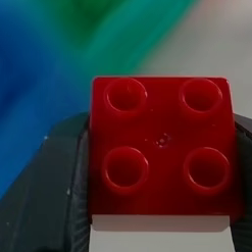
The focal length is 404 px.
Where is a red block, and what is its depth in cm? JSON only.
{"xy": [161, 147], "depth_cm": 8.9}
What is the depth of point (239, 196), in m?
0.08
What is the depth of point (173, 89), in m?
0.10
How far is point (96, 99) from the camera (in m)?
0.10
